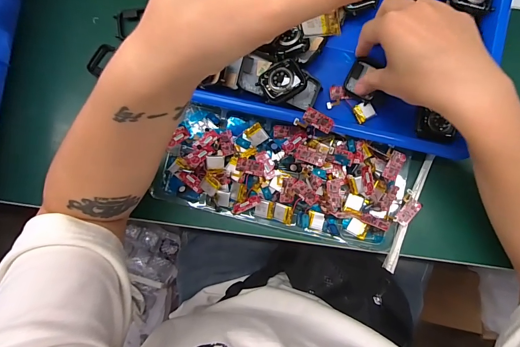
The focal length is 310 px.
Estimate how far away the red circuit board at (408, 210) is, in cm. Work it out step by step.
Opposite edges: (417, 200), (399, 224)
Physical size ≈ 3.0 cm
Size in the image = √((417 - 399)² + (224 - 200)²) = 30 px
Depth = focal length × physical size / size in the image = 310 × 3.0 / 30 = 31.0 cm
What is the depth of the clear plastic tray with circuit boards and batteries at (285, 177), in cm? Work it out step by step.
Opposite edges: (171, 141), (414, 215)
Physical size ≈ 25.6 cm
Size in the image = √((414 - 171)² + (215 - 141)²) = 254 px
Depth = focal length × physical size / size in the image = 310 × 25.6 / 254 = 31.2 cm
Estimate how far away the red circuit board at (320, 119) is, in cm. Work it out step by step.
Opposite edges: (304, 113), (333, 127)
Physical size ≈ 3.1 cm
Size in the image = √((333 - 304)² + (127 - 113)²) = 32 px
Depth = focal length × physical size / size in the image = 310 × 3.1 / 32 = 30.0 cm
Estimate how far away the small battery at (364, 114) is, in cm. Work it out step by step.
Opposite edges: (354, 116), (373, 107)
Physical size ≈ 2.1 cm
Size in the image = √((373 - 354)² + (116 - 107)²) = 21 px
Depth = focal length × physical size / size in the image = 310 × 2.1 / 21 = 31.0 cm
